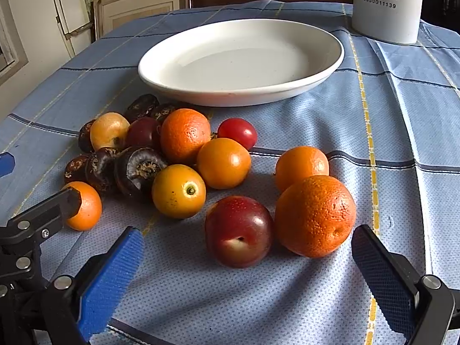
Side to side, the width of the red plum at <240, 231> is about 0.037 m.
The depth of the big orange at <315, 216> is 0.125 m.
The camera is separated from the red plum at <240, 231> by 0.129 m.
